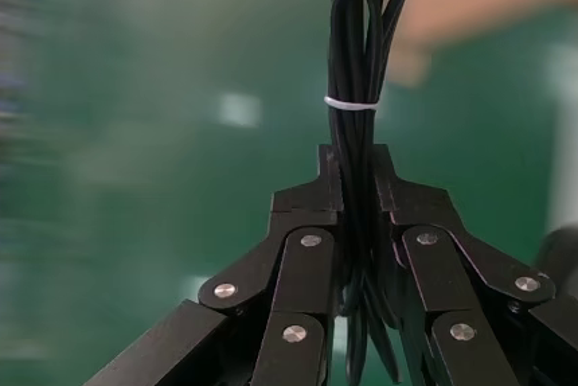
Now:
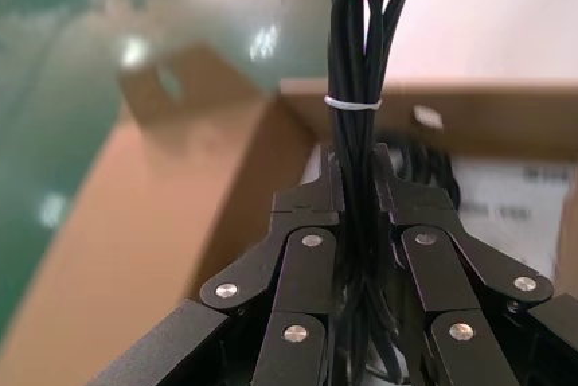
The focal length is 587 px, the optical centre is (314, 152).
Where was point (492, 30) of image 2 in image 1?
out of view
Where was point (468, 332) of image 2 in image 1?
on the gripper
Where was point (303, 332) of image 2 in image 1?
on the gripper
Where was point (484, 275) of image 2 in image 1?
on the gripper
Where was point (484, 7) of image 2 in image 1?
out of view
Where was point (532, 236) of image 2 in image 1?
out of view
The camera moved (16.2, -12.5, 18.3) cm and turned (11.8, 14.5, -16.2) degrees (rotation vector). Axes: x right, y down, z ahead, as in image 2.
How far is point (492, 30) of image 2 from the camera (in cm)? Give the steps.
In image 1: out of view, so can't triangulate
Depth: about 37.9 cm
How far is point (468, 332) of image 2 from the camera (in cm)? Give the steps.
In image 1: it moves with the camera, so can't triangulate
Depth: about 9.3 cm
